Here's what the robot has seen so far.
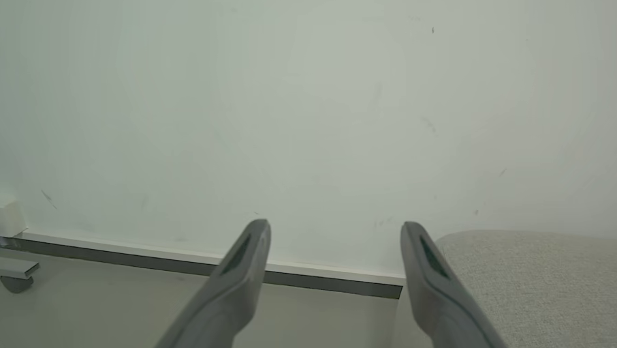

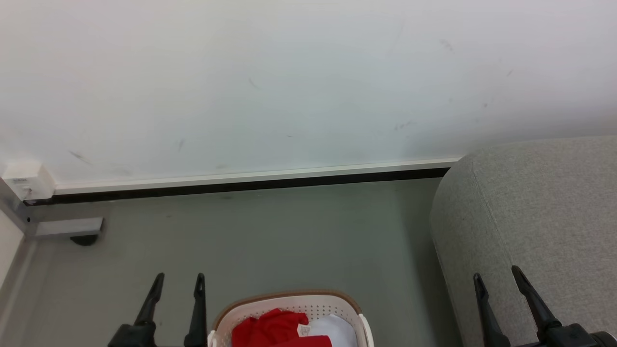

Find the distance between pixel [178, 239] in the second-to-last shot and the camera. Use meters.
0.845
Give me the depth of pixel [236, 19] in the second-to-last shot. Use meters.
0.641
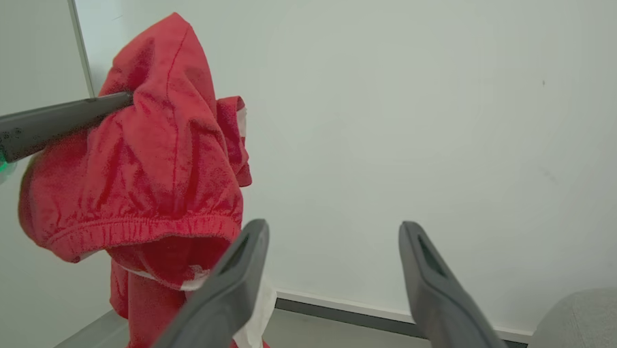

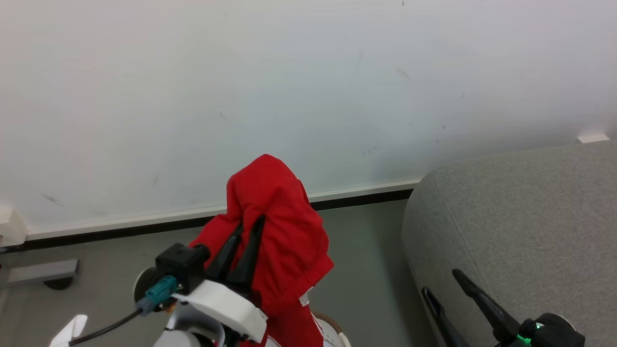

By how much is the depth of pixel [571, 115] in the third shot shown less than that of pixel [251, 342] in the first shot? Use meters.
0.143
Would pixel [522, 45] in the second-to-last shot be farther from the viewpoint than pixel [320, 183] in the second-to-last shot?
Nope.
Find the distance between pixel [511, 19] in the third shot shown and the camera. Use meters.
0.547
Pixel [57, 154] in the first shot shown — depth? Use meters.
0.822
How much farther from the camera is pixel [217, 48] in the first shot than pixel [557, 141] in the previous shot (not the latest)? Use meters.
0.121
